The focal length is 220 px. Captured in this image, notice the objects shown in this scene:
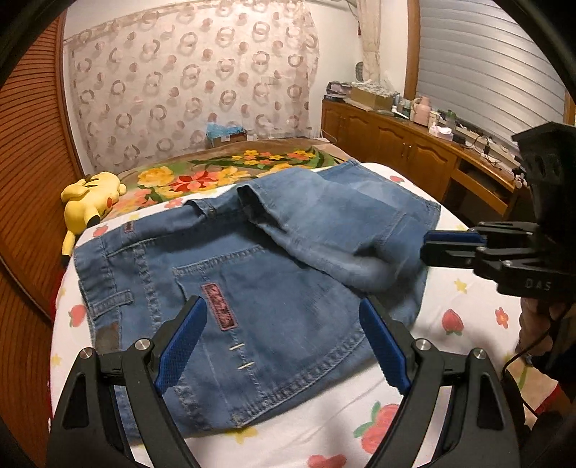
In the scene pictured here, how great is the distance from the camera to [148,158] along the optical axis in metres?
1.64

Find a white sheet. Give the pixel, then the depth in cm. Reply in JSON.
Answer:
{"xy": [464, 317], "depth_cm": 18.5}

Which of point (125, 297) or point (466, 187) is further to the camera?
point (466, 187)

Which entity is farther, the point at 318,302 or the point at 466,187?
the point at 466,187

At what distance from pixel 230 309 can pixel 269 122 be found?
205.5 cm

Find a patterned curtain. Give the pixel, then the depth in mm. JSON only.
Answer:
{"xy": [187, 83], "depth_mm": 1381}

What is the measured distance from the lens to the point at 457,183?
108.0cm

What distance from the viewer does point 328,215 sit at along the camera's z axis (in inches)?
9.89

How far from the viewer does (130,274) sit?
191 mm

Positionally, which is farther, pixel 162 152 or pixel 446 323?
pixel 162 152

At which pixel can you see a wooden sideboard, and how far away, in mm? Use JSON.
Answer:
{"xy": [396, 144], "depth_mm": 1358}

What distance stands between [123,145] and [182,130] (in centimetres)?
56.3

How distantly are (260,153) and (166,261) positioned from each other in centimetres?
116.4

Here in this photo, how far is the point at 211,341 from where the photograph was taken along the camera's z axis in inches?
6.54

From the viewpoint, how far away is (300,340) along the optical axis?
16.9cm

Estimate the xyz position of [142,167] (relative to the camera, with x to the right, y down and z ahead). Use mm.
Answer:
(-807, -432, 1058)

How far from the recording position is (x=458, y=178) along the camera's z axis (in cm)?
98.7

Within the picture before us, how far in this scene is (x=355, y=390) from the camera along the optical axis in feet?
0.47

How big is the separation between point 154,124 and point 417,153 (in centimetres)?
206.0

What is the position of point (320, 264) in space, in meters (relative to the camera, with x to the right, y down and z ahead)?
(0.039, 0.023, 0.224)
